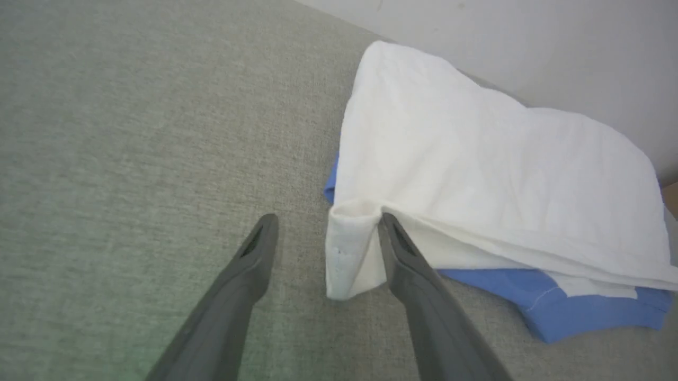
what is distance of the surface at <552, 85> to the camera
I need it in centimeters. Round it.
Roughly 54 centimeters from the viewpoint.
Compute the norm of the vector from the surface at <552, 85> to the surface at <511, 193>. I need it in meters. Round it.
Roughly 0.55 meters in a straight line.
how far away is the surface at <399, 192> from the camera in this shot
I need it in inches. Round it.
The camera is 5 inches from the surface at <399, 192>.
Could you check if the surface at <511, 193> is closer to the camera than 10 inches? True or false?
true
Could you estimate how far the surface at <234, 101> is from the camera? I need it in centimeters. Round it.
I'd estimate 14 centimeters.
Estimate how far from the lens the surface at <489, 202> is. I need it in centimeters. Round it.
The camera is 15 centimeters from the surface at <489, 202>.
